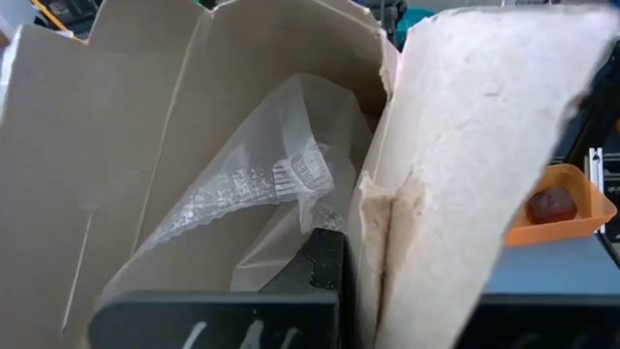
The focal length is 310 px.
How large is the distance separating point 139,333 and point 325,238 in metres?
0.053

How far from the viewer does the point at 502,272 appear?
53.1 centimetres

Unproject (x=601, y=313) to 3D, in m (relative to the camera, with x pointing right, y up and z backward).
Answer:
(0.032, -0.015, -0.034)

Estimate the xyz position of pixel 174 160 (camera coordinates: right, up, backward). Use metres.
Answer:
(-0.072, 0.009, -0.165)

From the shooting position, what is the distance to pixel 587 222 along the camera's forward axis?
50.9cm

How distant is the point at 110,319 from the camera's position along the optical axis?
36mm

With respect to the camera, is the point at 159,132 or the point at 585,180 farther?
the point at 585,180

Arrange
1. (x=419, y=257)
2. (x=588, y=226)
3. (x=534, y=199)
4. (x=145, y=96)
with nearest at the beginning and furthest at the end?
1. (x=419, y=257)
2. (x=145, y=96)
3. (x=588, y=226)
4. (x=534, y=199)

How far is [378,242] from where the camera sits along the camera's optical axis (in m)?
0.060

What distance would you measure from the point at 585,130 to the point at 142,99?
0.705 m

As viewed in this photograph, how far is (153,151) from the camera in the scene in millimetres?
162

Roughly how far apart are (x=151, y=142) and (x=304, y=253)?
12.3cm

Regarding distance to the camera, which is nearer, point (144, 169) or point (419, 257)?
point (419, 257)

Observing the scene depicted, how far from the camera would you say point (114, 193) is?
163mm

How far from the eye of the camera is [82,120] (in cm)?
15.2

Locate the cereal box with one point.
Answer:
[257, 63]

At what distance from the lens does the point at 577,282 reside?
497 millimetres
